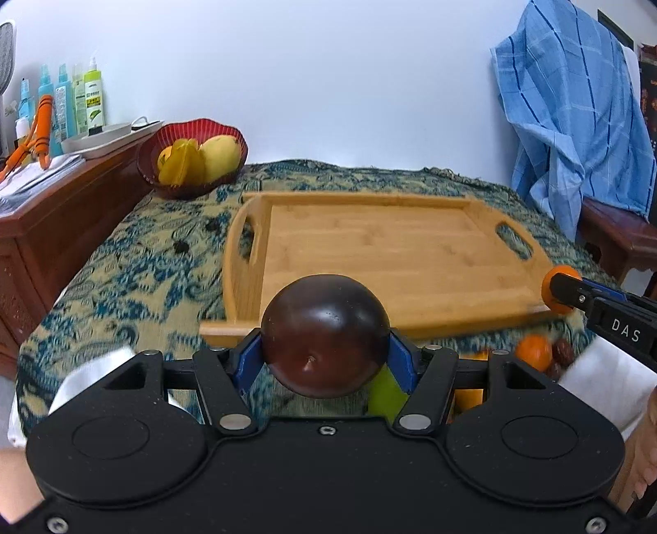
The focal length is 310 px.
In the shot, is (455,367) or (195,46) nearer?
(455,367)

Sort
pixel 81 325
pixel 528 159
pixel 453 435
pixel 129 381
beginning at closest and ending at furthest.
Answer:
pixel 453 435, pixel 129 381, pixel 81 325, pixel 528 159

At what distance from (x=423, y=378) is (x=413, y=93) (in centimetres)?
76.9

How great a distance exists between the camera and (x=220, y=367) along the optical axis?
0.087 metres

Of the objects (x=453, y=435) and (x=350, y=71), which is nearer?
(x=453, y=435)

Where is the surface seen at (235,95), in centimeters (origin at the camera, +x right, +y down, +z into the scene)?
(-22.2, -39.6, 64.6)

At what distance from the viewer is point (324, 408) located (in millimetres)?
197

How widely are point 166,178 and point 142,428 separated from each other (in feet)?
1.634

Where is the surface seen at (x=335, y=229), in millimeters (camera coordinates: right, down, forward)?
(11, -37, 375)

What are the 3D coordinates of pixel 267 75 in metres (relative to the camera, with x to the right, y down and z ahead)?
(-0.141, -0.438, 0.628)

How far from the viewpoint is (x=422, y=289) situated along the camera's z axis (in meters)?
0.290

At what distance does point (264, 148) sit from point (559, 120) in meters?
0.766

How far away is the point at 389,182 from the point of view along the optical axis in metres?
0.577

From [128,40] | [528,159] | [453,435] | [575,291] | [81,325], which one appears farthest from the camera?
[528,159]

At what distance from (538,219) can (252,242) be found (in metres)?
0.534

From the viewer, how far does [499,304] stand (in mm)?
274

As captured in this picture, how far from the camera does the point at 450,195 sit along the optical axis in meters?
0.549

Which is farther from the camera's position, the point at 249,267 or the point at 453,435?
the point at 249,267

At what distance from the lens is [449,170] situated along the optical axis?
72.4 cm

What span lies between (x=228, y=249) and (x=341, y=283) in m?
0.167

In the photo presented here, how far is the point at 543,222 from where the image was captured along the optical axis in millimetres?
503

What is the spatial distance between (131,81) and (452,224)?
821 mm

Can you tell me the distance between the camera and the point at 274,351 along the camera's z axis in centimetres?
12.9
